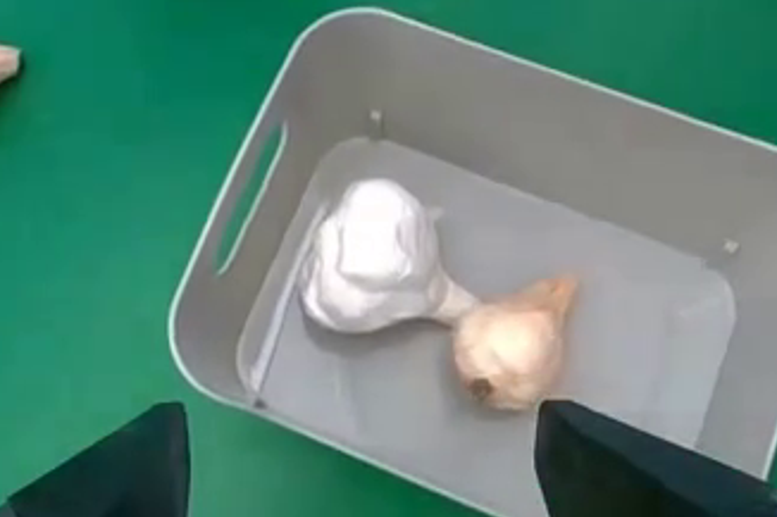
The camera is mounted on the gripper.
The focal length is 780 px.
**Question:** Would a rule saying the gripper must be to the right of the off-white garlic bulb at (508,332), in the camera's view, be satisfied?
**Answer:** no

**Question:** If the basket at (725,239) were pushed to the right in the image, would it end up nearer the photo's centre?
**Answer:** no

